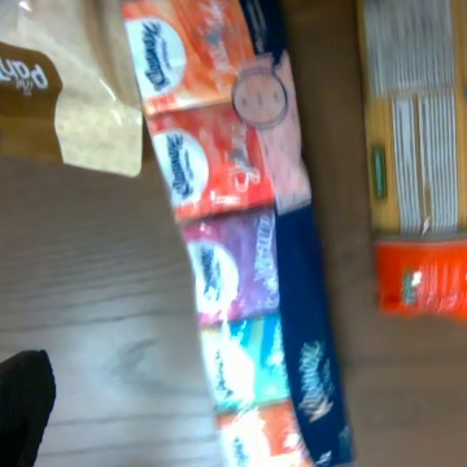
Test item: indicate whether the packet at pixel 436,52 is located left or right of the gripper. The packet at pixel 436,52? right.
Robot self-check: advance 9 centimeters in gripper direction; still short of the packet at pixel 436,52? yes
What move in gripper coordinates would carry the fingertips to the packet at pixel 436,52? You'd move 8.7 centimeters to the right, 6.6 centimeters up and 16.8 centimeters forward.
